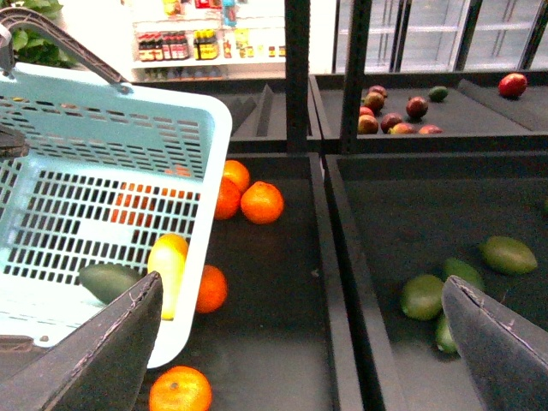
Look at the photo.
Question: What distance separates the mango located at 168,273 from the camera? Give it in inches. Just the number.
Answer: 18.3

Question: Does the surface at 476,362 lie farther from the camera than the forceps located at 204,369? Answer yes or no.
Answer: not in frame

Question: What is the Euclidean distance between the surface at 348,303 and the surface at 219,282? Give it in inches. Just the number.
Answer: 8.6

